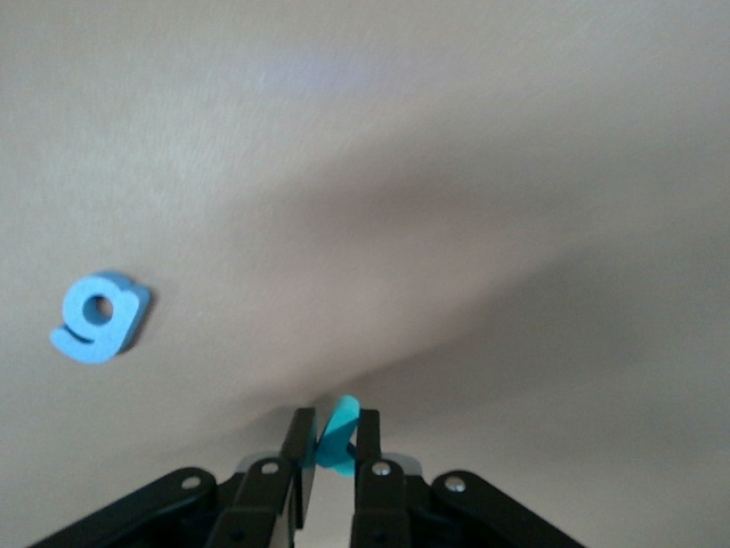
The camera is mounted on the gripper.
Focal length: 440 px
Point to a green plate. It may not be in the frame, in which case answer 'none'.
none

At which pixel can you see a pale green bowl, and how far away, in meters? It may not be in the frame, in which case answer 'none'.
none

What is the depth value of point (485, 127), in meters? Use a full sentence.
In this image, the depth of point (485, 127) is roughly 0.151 metres.

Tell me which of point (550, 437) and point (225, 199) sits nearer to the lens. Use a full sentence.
Between point (225, 199) and point (550, 437), the nearer to the camera turns out to be point (225, 199).

